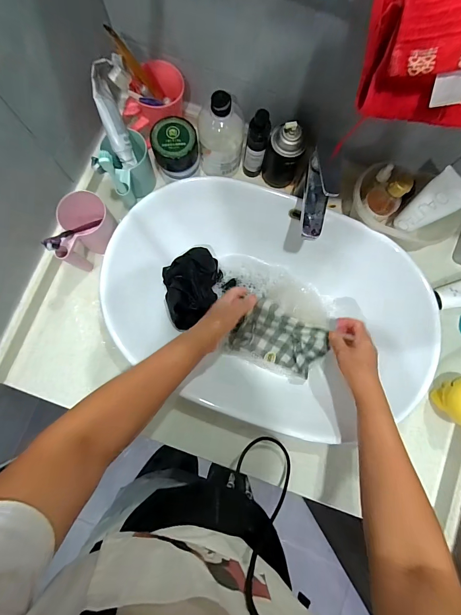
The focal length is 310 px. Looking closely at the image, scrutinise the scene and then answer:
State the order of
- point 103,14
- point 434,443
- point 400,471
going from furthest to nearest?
point 434,443
point 103,14
point 400,471

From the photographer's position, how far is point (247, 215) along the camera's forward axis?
2.174ft

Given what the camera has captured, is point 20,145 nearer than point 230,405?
Yes

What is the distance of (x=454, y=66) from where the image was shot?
24.9cm

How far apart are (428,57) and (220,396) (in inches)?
19.63

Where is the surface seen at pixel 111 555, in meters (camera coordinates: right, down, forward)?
(-0.096, 0.200, 0.248)

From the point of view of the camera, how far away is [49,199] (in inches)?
19.67

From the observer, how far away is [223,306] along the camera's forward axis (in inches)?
19.49

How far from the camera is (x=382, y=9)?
244mm

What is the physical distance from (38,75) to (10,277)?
0.945ft

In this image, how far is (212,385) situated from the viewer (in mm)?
556

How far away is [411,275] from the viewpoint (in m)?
0.535

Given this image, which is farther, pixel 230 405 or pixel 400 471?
pixel 230 405

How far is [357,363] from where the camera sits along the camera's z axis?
0.471 meters

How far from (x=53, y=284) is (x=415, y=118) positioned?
0.588 metres

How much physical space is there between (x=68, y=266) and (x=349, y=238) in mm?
533

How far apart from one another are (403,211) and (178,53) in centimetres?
45.0

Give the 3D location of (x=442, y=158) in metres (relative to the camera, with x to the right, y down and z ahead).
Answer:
(0.354, -0.248, 0.514)

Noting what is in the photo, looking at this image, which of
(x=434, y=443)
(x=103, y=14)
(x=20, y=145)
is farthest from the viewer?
(x=434, y=443)

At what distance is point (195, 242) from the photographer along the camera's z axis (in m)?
0.637

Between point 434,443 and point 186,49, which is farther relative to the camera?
point 434,443

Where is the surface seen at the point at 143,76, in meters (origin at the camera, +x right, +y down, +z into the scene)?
(-0.138, -0.368, 0.491)

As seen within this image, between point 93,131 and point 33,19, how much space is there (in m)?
0.182
